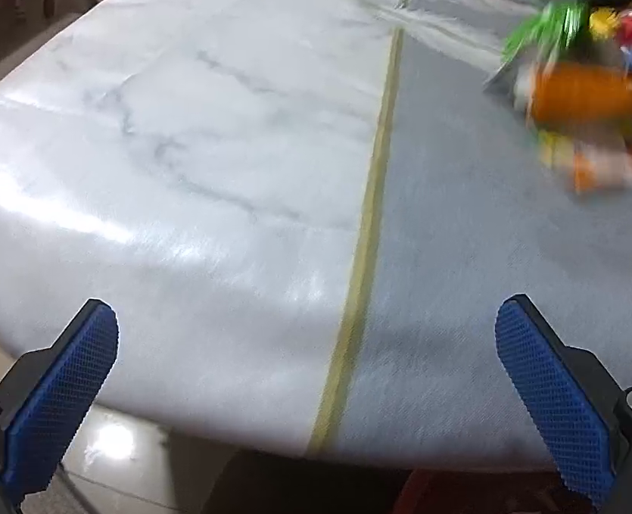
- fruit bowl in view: no
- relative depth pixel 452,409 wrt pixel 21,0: -138 cm
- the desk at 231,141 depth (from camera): 20 cm
